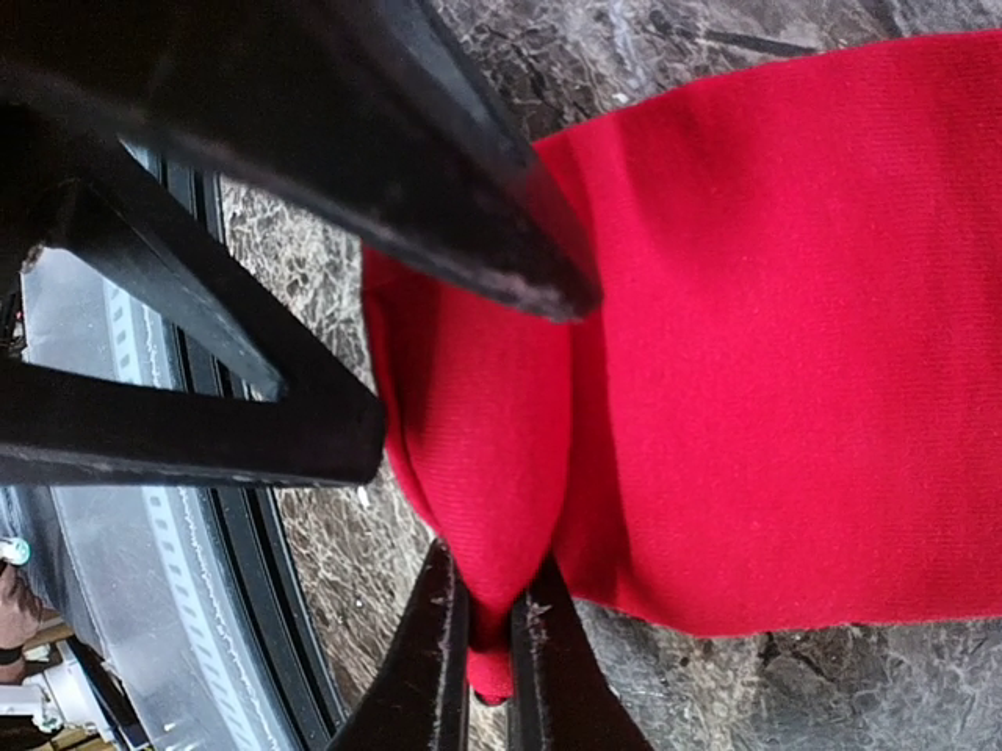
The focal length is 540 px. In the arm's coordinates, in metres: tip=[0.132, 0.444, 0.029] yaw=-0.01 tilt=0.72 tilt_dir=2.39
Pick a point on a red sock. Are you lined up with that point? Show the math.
Red sock: at (760, 445)
Spot straight below the gripper: (492, 567)
Offset right in the image ≈ 0.037 m
Offset up in the image ≈ 0.023 m
Image right, in the arm's axes = (cos(yaw), sin(yaw)) = (cos(-0.01), sin(-0.01)) = (1.000, -0.010)
Image up, in the arm's axes = (-sin(yaw), cos(yaw)) = (0.010, 1.000)
Move = offset right × image right + offset up × image up = 0.037 × (1.000, -0.010) + 0.023 × (0.010, 1.000) = (0.037, 0.023) m
Goal = tip + move = (0.132, 0.444) + (0.037, 0.023) = (0.169, 0.467) m
Distance to move = √(0.037² + 0.023²) = 0.044 m
Lined up (within 0.02 m)? 0.044 ≥ 0.02, so no
